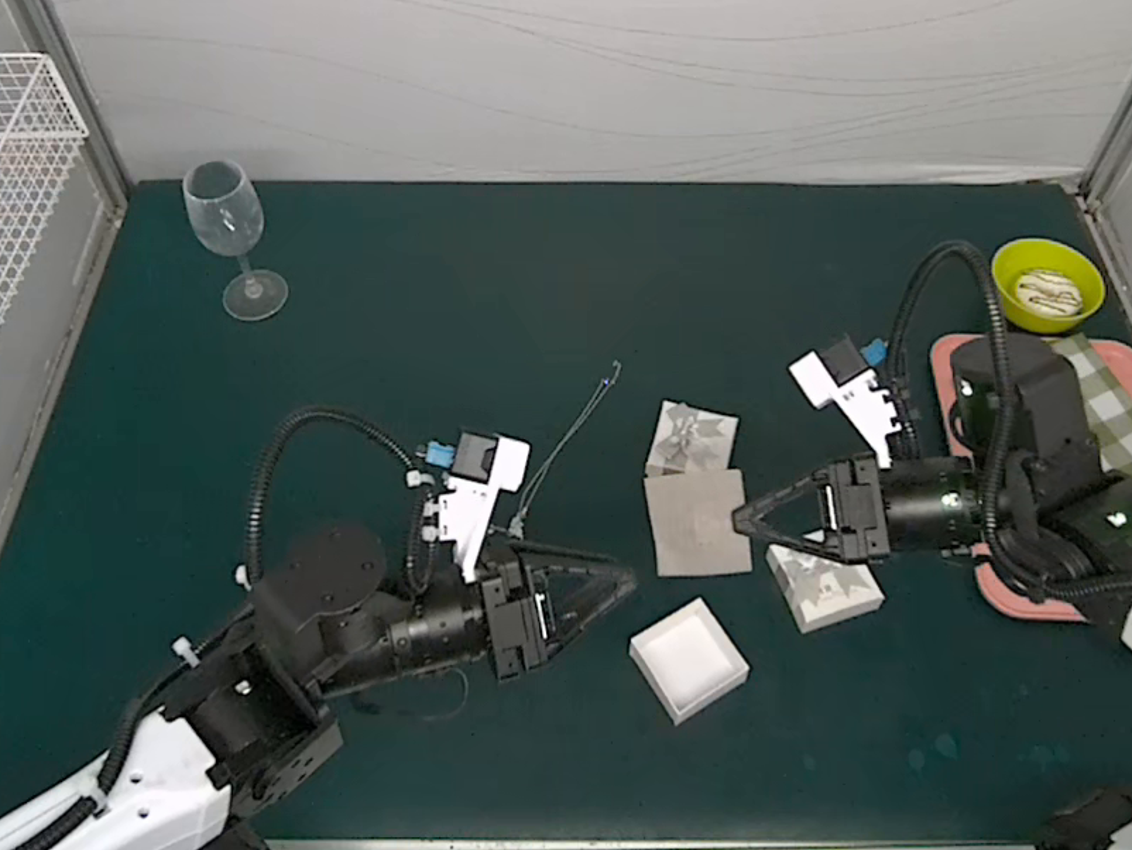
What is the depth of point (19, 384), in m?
1.078
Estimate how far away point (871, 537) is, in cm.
62.4
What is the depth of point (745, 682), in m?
0.859
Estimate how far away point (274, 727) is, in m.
0.578
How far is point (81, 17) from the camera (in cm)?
107.3
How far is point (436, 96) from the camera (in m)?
1.162
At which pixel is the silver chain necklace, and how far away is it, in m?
(555, 453), 1.012 m
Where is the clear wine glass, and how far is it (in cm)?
(222, 199), 98.8 cm
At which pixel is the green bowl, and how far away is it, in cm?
(1042, 285), 110.8 cm
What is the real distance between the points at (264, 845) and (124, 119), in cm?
81.2
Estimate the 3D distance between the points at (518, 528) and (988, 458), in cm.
48.1
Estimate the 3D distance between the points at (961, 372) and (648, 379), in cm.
49.0
